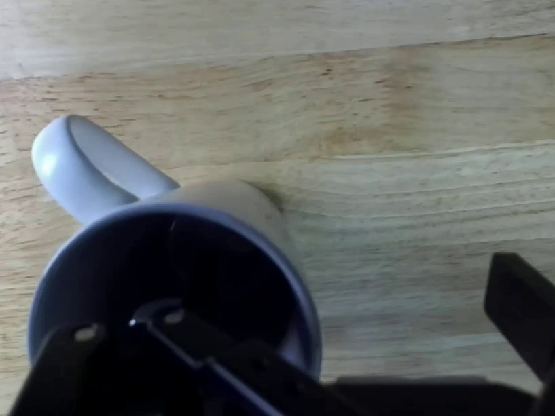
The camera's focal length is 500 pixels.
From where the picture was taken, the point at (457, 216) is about 26 cm away.
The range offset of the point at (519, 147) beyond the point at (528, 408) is 17 cm.
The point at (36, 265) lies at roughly 27 cm from the camera.
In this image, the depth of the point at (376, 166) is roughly 26 cm.
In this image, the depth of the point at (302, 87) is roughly 25 cm.
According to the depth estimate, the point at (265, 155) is 26 cm from the camera.
